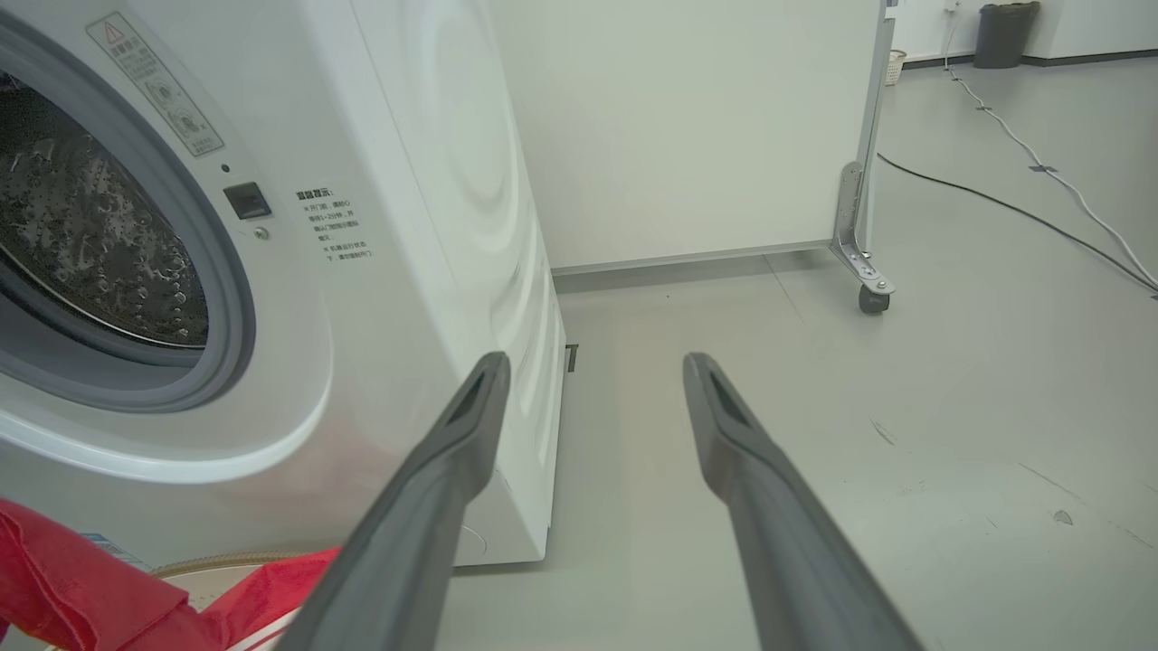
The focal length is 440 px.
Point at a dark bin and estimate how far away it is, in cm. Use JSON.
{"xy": [1010, 39], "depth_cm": 196.7}
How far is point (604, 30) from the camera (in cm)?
65.7
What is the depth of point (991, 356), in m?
0.644
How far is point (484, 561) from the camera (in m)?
0.480
